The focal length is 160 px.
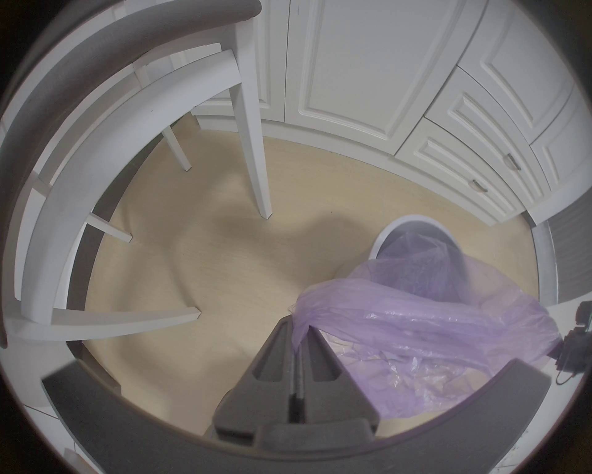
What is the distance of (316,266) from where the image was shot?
42.0 centimetres

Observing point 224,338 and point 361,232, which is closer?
point 224,338

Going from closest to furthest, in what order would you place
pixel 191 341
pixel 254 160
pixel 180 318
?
pixel 254 160 → pixel 180 318 → pixel 191 341

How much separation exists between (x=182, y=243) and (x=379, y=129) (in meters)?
0.70

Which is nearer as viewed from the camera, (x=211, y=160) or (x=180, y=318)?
(x=180, y=318)

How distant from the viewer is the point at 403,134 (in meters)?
0.39

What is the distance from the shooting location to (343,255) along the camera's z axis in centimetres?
43.5

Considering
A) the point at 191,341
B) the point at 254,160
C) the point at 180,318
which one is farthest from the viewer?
the point at 191,341

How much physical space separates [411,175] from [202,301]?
837mm

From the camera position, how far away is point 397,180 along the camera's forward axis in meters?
0.55

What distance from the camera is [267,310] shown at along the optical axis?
37.5 centimetres

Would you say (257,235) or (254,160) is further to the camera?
(257,235)

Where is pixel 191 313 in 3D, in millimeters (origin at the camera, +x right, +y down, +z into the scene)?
(-242, 176, 307)

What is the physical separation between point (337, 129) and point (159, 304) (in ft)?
2.51

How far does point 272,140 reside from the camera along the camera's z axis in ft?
1.84

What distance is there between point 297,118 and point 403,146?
36.6cm

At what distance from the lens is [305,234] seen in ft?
1.47

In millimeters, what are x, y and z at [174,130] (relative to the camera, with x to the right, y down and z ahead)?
(-594, -525, 569)

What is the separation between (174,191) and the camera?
46.4 cm

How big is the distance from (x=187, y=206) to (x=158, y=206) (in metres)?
0.13

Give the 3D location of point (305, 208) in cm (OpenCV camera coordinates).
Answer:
(3.0, -8.9, 47.4)

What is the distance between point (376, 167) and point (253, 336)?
0.71m

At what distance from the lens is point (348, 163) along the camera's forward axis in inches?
21.70
